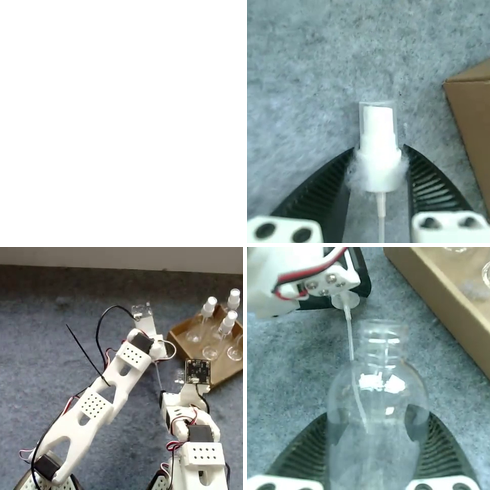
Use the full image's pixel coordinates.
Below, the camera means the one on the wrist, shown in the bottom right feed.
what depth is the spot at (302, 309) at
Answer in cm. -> Approx. 16.5 centimeters.
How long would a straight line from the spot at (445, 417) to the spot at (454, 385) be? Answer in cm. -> Approx. 2.4 centimeters.
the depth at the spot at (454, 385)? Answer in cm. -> Approx. 16.5 centimeters.
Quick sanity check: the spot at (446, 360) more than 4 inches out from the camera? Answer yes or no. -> Yes.
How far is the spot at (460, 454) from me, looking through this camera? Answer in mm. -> Approx. 83 millimeters.
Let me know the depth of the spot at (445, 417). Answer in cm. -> Approx. 15.9 centimeters.
